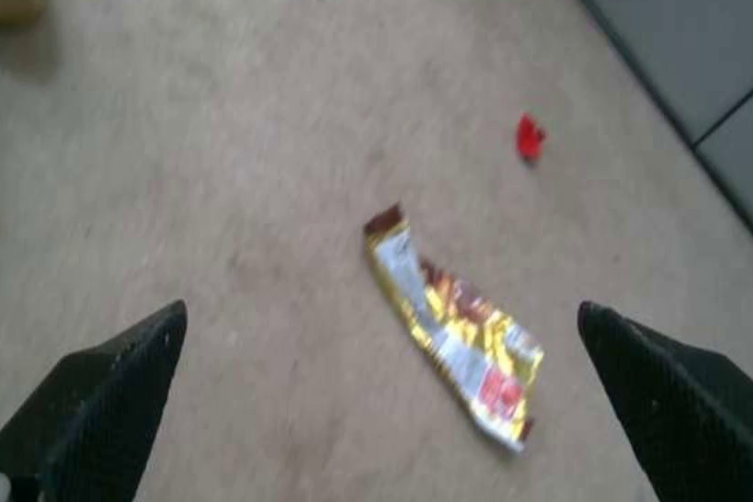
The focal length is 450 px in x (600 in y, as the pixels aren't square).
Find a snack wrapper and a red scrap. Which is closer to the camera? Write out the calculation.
Snack wrapper: pixel (483, 353), depth: about 41.4 cm
Red scrap: pixel (529, 135), depth: about 65.4 cm
Comparison: 41.4 < 65.4
Closer to the camera: snack wrapper
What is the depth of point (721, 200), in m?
0.906
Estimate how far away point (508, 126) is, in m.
0.646
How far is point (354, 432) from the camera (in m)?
0.351
